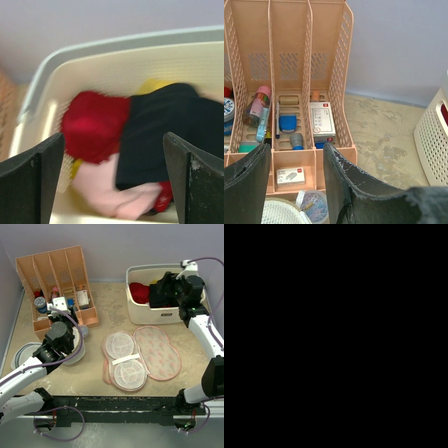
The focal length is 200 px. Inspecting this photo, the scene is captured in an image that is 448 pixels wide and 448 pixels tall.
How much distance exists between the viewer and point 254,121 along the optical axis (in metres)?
0.470

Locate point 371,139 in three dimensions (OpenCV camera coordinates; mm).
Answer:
(91, 72, 546)

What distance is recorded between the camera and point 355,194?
0.197 ft

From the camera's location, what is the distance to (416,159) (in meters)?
0.527

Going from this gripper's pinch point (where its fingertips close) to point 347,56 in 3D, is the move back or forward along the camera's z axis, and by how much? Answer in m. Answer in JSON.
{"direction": "forward", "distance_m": 0.279}

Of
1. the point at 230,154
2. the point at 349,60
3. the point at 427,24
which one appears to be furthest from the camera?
the point at 349,60

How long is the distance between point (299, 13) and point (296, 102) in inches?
9.21

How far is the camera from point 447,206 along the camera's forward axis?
34 mm

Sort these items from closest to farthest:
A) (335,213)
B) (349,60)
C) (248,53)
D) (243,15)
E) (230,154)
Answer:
(335,213) → (230,154) → (243,15) → (248,53) → (349,60)

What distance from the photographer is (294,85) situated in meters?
0.576

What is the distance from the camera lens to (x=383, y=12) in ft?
1.644

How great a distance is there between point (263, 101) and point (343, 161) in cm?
44.2

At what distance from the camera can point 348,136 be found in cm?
43.4

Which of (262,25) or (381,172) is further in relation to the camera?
(381,172)

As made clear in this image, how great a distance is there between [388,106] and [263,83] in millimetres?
384

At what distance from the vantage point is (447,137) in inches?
16.74

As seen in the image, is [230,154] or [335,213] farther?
[230,154]

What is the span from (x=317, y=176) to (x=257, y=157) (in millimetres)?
348

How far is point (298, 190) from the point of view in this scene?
37.5 centimetres

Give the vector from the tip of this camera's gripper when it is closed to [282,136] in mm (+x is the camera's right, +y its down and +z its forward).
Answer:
(-104, 36, 341)

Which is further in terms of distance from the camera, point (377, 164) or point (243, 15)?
point (377, 164)

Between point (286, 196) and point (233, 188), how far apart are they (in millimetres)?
327

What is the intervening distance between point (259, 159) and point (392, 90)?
60.3 cm

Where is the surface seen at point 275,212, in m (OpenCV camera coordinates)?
(-0.086, 0.145, 0.278)

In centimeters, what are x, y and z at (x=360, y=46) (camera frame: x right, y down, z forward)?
(6.4, -17.8, 56.5)

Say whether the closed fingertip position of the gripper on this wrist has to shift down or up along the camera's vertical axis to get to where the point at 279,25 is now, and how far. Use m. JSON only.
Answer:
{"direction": "up", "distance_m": 0.220}

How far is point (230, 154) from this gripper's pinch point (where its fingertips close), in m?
0.259
